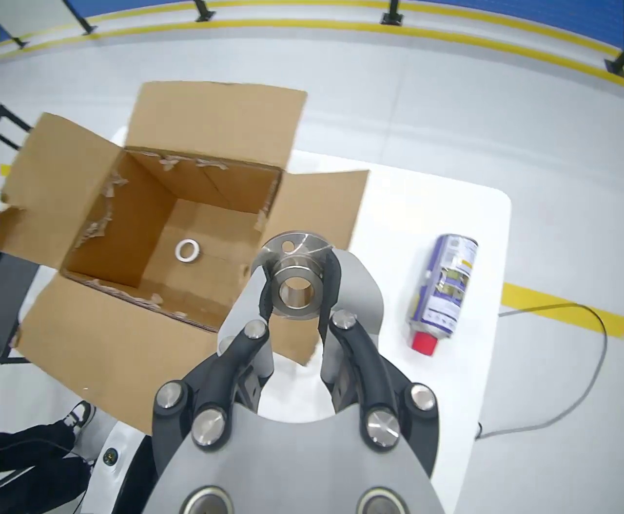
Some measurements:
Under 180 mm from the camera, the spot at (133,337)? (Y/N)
N

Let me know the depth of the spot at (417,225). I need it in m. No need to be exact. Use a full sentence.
Relative to the camera, the spot at (417,225) sits at a depth of 0.45 m.

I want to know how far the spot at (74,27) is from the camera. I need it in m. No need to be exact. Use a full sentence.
The estimated depth of the spot at (74,27) from the camera is 2.12 m.

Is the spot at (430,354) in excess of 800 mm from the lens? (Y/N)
N

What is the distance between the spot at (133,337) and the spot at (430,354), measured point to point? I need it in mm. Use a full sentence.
Measured in 3D, the distance from the spot at (133,337) to the spot at (430,354) is 406 mm.

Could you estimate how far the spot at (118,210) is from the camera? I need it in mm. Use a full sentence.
Along the camera's viewing axis, the spot at (118,210) is 419 mm out.

